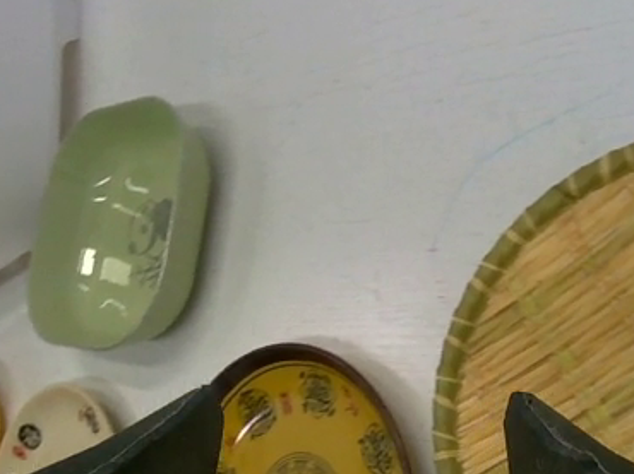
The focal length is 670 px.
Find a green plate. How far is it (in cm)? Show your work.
Position in the image: (124, 202)
Opposite edges: (101, 349), (139, 100)
Size in the image = sqrt((139 - 101)^2 + (349 - 100)^2) = 252 px
Real size: about 14.5 cm
Distance = focal length * real size / size in the image = 670 * 14.5 / 252 = 38.6 cm
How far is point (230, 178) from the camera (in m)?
0.372
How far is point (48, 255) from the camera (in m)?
0.420
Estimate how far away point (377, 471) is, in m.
0.276
